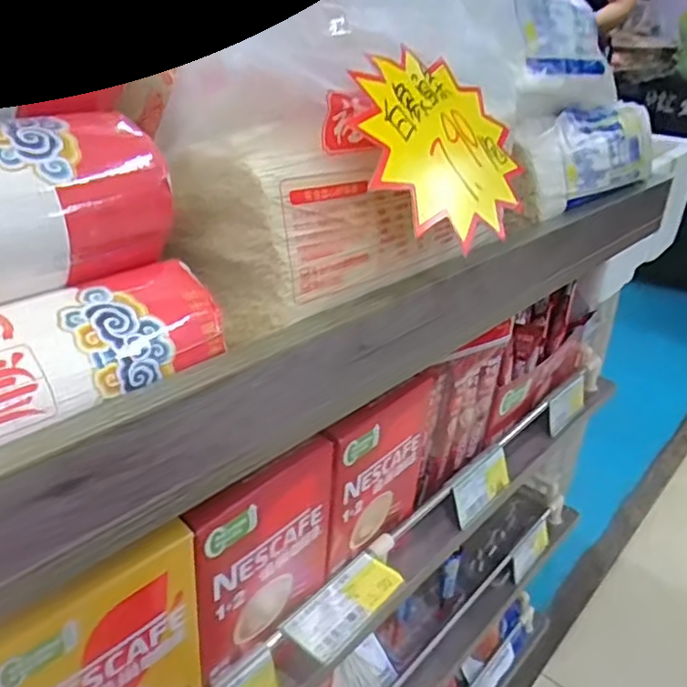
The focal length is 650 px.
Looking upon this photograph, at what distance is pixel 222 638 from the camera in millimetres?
357

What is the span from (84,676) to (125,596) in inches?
1.49

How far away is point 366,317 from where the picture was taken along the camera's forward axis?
32.6 centimetres

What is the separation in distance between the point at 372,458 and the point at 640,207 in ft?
1.547

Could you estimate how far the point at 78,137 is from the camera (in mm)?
250

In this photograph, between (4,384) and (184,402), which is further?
(184,402)

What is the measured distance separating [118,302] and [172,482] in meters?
0.073

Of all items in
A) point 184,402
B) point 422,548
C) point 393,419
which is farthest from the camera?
point 422,548

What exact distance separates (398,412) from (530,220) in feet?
0.619

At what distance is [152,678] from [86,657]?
0.056 metres

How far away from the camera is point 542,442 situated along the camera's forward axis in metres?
0.688

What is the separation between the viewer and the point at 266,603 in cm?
37.8

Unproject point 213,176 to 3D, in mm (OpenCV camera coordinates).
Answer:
(-57, -74, 287)

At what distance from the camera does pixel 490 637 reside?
87.8cm

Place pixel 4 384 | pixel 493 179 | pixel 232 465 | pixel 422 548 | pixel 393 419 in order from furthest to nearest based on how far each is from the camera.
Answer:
pixel 422 548 → pixel 393 419 → pixel 493 179 → pixel 232 465 → pixel 4 384

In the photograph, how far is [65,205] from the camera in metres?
0.238

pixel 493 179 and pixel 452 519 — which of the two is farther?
pixel 452 519

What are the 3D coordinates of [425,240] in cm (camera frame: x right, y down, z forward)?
(4.7, -5.9, 37.3)

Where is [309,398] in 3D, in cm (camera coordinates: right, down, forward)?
(-1.6, 2.6, 31.2)

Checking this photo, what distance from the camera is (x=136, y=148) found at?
0.863 feet

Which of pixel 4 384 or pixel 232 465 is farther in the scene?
pixel 232 465

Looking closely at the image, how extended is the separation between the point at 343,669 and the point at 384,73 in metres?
0.505

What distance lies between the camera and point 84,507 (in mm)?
228
